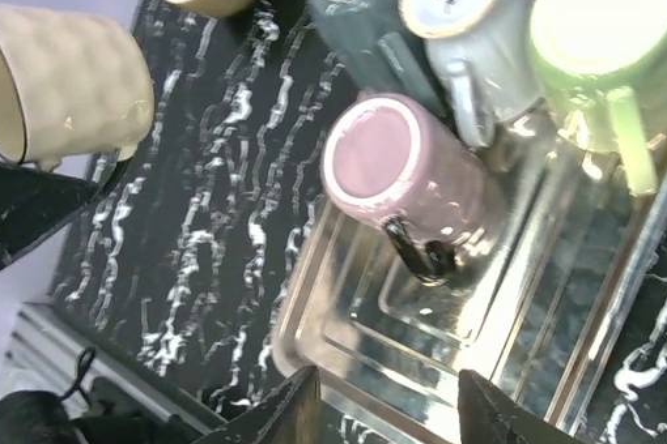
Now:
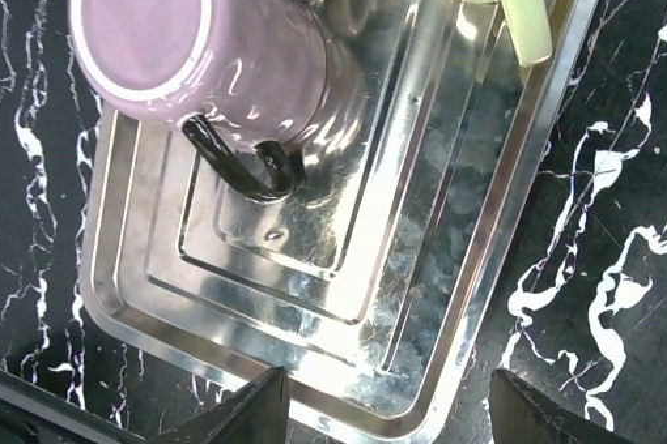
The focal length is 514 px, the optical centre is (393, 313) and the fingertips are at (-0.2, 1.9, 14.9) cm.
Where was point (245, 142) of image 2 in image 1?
[416, 241]
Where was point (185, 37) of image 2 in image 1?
[397, 167]
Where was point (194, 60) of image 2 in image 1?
[400, 181]
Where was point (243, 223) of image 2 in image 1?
[403, 301]
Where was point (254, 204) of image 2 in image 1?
[415, 285]
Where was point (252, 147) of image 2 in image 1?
[421, 244]
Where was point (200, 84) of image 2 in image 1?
[401, 197]
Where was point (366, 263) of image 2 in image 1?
[499, 338]
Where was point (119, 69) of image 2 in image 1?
[349, 185]
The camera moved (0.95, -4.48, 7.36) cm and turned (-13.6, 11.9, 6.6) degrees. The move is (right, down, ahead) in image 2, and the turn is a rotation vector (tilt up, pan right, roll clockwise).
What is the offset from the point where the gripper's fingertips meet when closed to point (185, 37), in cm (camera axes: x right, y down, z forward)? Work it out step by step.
In image 1: (397, 167)
Lens distortion: small
Without the rotation = (397, 167) rotated by (13.6, -11.9, -6.6) degrees = (256, 24)
Parallax in x = 256 − 185 = 71 px
Pixels from centre = 256 − 393 = -137 px
Depth = (focal length × move right − pixels from centre × move ahead) ÷ parallax = (514 × 0.95 − (-137) × 7.36) ÷ 71 = (488.3 − (-1008.32)) ÷ 71 = 1496.62 ÷ 71 = 21.1 cm
Right of the camera ≈ -8.7 cm
Down from the camera ≈ -11.5 cm
From the fingertips = (right, down, depth) − fingertips = (-8.7, -11.5, 21.1) − (-0.2, 1.9, 14.9) = (-8.5, -13.4, 6.2) cm
Between the fingers? no
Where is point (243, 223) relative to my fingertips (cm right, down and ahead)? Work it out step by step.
In image 1: (403, 301)
Lens distortion: small
Without the rotation = (403, 301) rotated by (13.6, -11.9, -6.6) degrees = (284, 180)
Parallax in y = 180 − 223 = -43 px
Pixels from centre = 180 − 313 = -133 px
Depth = (focal length × move down − pixels from centre × move ahead) ÷ parallax = (514 × (-4.48) − (-133) × 7.36) ÷ (-43) = (-2302.72 − (-978.88)) ÷ (-43) = -1323.84 ÷ (-43) = 30.8 cm
Right of the camera = (x − centre x) × depth ÷ focal length = (243 − 393) × 30.8 ÷ 514 = -9.0 cm
Down from the camera = (y − centre y) × depth ÷ focal length = (223 − 313) × 30.8 ÷ 514 = -5.4 cm
From the fingertips = (right, down, depth) − fingertips = (-9.0, -5.4, 30.8) − (-0.2, 1.9, 14.9) = (-8.8, -7.3, 15.9) cm
Between the fingers? no
